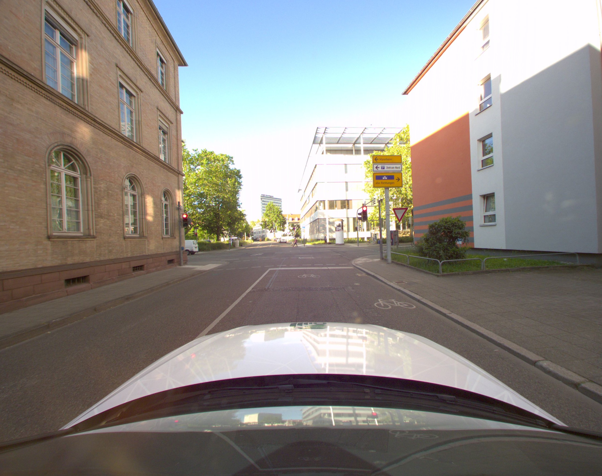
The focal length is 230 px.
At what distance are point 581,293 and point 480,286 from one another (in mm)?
1697

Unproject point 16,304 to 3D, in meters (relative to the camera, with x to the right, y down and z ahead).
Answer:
(-6.94, 1.60, 5.43)

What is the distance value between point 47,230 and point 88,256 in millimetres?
1541

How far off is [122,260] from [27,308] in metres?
3.77

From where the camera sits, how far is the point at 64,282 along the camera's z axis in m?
6.67

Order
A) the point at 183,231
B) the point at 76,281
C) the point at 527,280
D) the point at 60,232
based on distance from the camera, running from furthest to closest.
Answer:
1. the point at 183,231
2. the point at 76,281
3. the point at 60,232
4. the point at 527,280

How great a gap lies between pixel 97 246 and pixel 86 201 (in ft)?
5.06

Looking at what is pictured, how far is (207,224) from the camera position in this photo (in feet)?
144

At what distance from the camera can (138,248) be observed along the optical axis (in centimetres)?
1035

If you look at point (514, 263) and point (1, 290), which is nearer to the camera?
point (1, 290)

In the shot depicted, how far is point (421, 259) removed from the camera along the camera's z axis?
990 cm

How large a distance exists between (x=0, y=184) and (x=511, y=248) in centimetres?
1699

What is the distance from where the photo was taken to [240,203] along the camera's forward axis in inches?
1762

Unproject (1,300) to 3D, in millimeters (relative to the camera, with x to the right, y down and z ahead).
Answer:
(-7003, 1441, 5195)

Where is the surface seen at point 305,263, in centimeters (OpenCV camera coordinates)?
(4, 154, 1323)

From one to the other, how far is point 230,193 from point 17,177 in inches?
1099

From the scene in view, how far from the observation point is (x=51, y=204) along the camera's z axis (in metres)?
6.45

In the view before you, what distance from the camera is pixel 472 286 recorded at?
19.8ft

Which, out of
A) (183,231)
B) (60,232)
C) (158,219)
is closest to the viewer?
(60,232)

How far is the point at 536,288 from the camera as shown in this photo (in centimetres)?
541

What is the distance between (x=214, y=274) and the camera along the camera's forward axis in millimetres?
10894

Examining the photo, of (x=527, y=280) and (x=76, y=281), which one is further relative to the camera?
(x=76, y=281)

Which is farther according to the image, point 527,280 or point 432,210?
point 432,210
